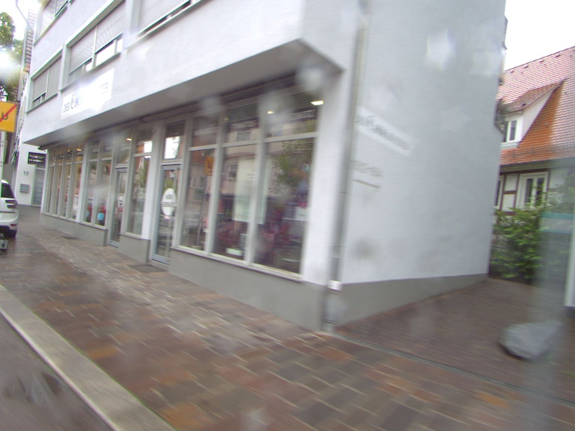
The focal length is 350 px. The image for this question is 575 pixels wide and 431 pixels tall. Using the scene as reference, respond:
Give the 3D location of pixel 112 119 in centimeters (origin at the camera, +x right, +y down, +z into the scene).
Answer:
(-443, -232, 880)

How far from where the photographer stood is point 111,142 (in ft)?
37.6

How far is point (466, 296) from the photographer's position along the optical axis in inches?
337

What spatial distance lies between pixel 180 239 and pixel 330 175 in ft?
13.0

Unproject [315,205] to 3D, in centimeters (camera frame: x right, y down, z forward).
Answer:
(38, -13, 493)

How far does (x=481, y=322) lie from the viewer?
243 inches

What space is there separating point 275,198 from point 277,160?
128 cm

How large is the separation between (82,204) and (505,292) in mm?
12961

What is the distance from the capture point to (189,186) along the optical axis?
747cm

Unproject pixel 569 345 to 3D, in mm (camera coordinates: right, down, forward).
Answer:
(4169, 1856, 5440)

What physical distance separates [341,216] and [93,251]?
278 inches

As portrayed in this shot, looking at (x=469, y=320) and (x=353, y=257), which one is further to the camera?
(x=469, y=320)

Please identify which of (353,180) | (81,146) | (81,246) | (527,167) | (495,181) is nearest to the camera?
(353,180)

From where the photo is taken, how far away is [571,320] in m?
7.10

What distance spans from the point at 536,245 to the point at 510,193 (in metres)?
3.70

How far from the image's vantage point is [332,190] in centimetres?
481

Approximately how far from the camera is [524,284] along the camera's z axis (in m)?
11.5

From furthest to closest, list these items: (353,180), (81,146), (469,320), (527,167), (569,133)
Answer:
(527,167)
(81,146)
(469,320)
(353,180)
(569,133)

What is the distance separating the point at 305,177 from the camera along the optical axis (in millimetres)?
5644

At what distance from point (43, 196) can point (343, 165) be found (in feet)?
50.2

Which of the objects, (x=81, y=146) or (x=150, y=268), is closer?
(x=150, y=268)

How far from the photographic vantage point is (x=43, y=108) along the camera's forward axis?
40.5 ft

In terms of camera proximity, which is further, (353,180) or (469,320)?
(469,320)
